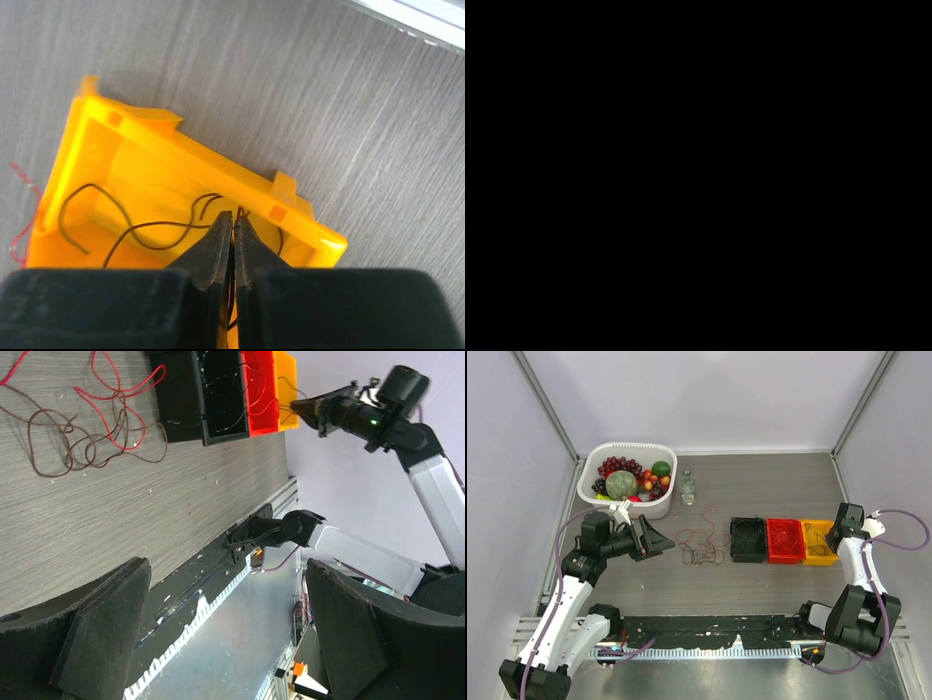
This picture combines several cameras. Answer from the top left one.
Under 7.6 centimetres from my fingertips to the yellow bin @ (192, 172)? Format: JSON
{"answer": true}
